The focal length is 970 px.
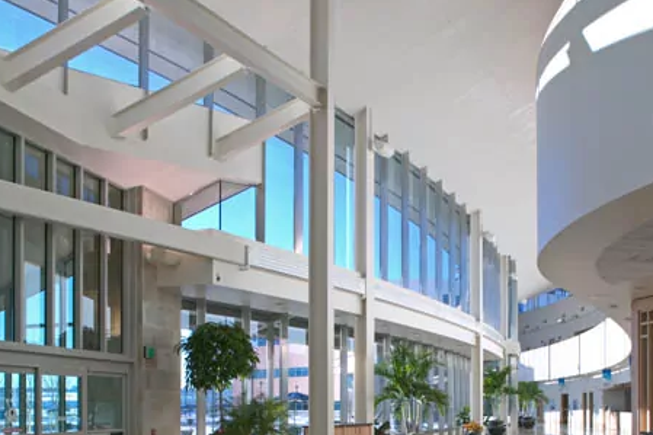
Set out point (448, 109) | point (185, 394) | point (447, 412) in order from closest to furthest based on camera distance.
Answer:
point (185, 394)
point (448, 109)
point (447, 412)

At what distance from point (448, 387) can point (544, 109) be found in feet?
80.4

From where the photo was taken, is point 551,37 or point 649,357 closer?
point 551,37

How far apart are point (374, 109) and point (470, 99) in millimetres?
2290

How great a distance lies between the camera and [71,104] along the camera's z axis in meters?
13.0

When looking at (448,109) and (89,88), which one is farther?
(448,109)

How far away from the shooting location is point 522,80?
20.9 meters

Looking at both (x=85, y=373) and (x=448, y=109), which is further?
(x=448, y=109)

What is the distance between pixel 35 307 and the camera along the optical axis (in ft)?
43.7

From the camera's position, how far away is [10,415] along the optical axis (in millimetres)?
12665

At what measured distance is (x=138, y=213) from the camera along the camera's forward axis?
1549 centimetres

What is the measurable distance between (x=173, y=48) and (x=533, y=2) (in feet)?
20.9

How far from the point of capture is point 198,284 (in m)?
15.6

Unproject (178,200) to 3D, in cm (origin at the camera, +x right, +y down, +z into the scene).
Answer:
(-254, -30, 1688)

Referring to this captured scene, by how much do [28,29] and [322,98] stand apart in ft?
14.8

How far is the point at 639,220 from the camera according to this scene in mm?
8810

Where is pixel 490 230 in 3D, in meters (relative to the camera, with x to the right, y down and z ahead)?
(6.01, 0.48, 34.96)

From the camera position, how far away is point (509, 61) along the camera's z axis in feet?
65.4

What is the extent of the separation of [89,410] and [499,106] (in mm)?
12432

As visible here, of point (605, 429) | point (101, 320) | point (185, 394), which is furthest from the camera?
point (605, 429)

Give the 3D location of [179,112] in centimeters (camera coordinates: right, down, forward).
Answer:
(-225, -161, 1513)

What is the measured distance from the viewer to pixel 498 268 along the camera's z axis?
39014 mm

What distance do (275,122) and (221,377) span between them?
14.1 ft
